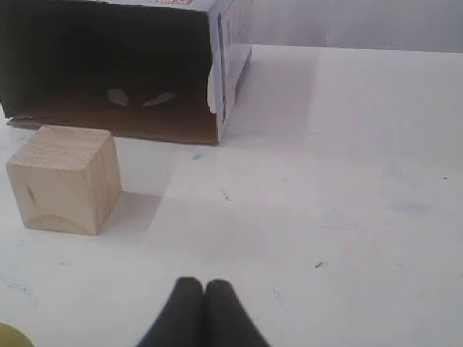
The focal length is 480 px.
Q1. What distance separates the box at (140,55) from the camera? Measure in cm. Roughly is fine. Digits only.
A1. 66

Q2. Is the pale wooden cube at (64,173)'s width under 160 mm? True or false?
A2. true

